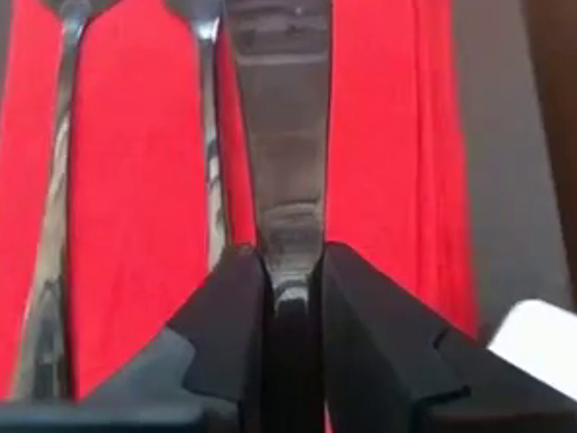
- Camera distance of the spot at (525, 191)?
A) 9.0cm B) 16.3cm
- B
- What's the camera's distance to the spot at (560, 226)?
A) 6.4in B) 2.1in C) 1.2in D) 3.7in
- A
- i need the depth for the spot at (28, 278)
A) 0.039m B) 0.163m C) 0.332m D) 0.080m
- B
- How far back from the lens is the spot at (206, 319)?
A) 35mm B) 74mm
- B
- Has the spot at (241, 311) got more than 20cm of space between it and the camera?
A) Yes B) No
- B
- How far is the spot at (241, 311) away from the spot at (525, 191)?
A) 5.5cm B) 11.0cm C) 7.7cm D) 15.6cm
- B
